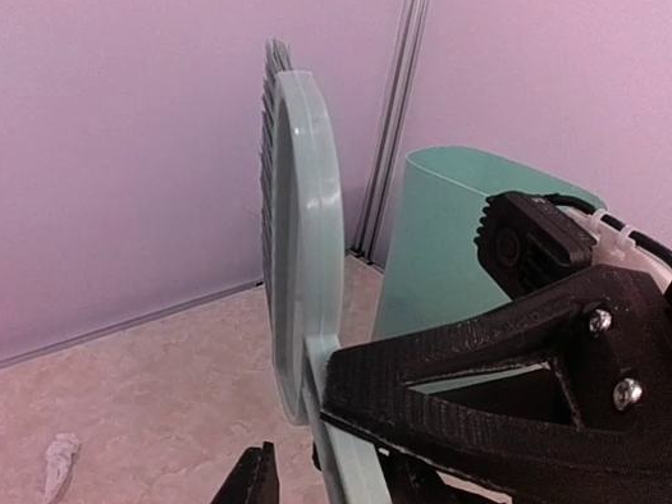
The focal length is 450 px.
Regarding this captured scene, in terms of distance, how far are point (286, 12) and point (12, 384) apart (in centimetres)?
54.8

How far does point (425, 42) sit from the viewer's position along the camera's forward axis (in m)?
0.69

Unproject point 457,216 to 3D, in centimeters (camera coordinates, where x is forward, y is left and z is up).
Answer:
(38.1, -10.5, 3.0)

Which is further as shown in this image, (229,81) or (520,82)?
(520,82)

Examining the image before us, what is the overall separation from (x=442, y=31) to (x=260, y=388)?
602 mm

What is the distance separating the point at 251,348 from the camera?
535mm

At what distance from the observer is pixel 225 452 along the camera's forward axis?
389 millimetres

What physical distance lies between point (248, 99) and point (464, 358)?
516 mm

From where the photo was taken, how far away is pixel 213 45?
469 mm

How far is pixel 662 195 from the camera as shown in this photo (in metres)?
0.49

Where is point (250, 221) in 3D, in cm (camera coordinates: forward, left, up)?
(63.3, 12.1, 4.2)

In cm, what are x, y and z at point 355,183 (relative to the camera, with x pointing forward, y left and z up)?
(77.6, -3.3, 11.8)

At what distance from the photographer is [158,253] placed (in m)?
0.54

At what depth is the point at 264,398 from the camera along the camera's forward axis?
1.521ft

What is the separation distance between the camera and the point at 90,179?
43.1 centimetres

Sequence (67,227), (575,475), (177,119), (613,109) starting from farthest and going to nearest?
(613,109), (177,119), (67,227), (575,475)

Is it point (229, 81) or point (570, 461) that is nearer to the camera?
point (570, 461)

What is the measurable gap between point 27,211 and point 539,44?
2.263ft

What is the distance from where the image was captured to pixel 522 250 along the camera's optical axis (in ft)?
0.52

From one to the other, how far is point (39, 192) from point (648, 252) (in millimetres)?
492

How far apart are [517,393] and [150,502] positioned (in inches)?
13.71

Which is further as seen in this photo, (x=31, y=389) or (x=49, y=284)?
(x=49, y=284)

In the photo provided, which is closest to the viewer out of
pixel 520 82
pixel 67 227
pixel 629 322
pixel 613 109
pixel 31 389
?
pixel 629 322
